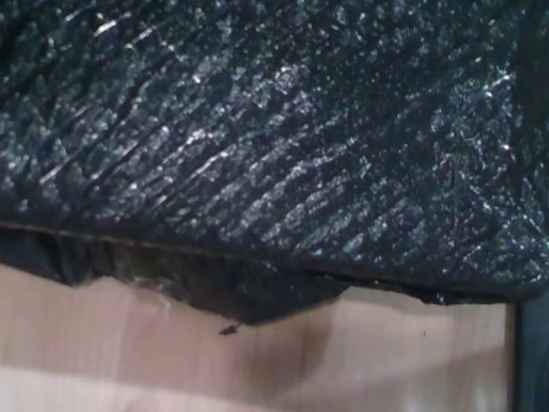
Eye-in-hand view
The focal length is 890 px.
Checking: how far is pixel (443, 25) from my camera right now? 11.2in
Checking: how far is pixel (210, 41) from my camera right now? 10.4in
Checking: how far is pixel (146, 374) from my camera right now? 12.7in
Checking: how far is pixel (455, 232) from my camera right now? 10.2in
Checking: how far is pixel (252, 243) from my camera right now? 9.8in
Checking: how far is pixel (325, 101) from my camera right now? 10.4in
